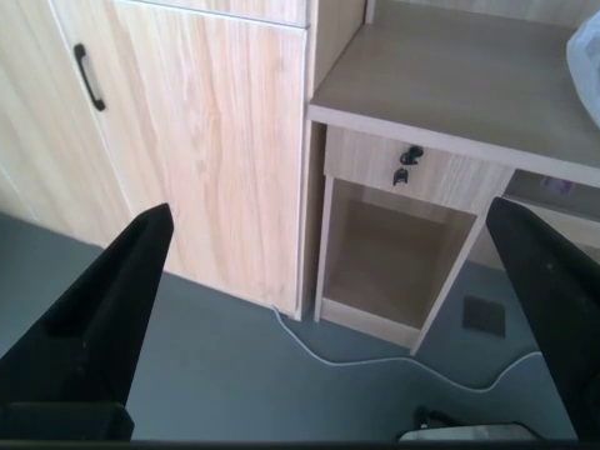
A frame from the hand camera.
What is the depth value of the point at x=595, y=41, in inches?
24.4
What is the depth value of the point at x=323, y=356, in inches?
37.4
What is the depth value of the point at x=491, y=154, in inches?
21.0
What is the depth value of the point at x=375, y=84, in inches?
23.9
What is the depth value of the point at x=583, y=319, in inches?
3.5
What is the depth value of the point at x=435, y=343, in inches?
38.7
